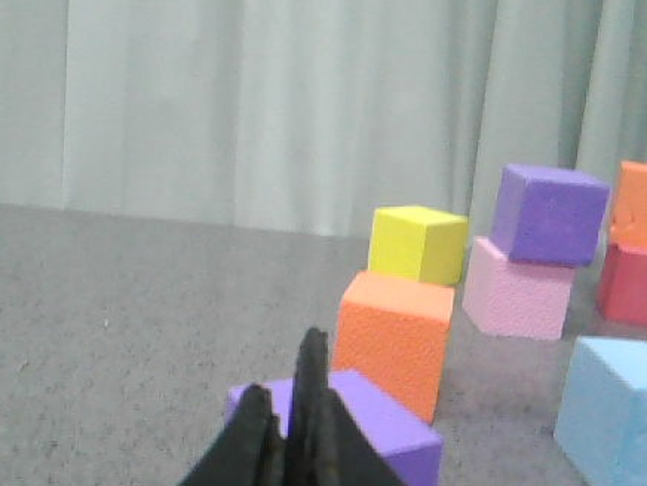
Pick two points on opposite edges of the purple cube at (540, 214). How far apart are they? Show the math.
True span ~ 7.6 cm
Endpoints: (496, 205), (600, 227)
Span in the image = sqrt((600 - 496)**2 + (227 - 205)**2) = 106 px
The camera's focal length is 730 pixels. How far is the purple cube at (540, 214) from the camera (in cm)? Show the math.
Depth = focal length * true span / span in the image = 730 * 7.6 / 106 = 52.3 cm
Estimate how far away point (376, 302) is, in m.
0.394
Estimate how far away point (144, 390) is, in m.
0.401
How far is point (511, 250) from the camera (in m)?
0.523
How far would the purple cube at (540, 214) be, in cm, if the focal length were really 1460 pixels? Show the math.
Depth = focal length * true span / span in the image = 1460 * 7.6 / 106 = 104.7 cm
